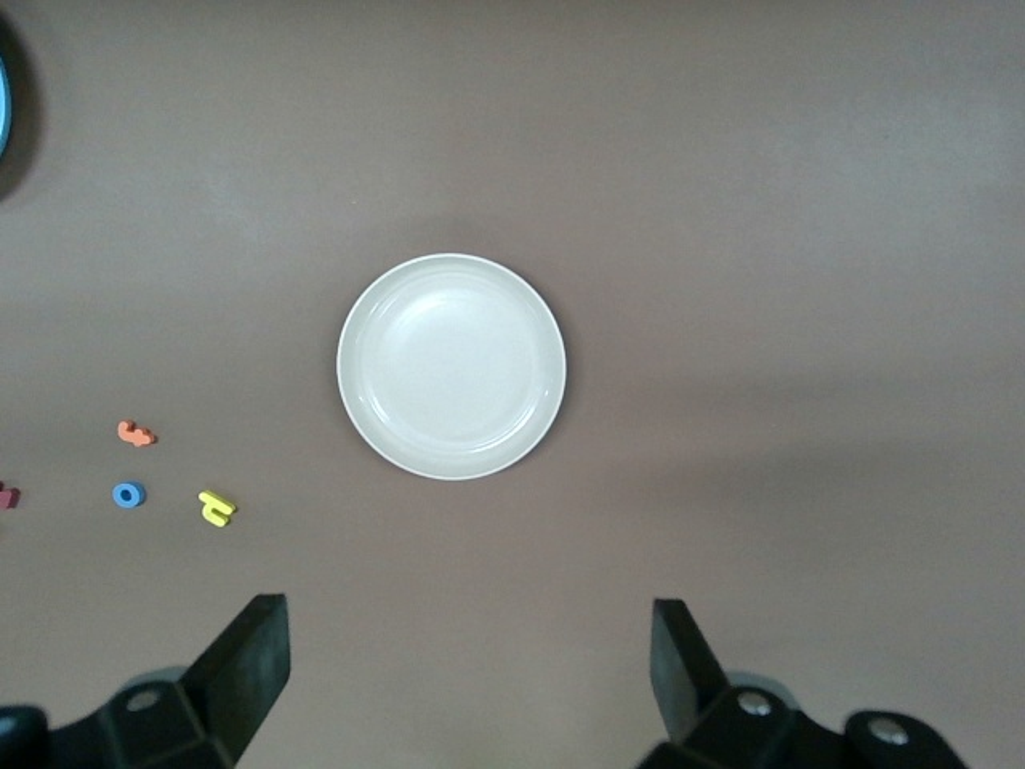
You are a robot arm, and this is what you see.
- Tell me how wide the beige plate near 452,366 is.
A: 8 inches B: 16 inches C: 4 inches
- A
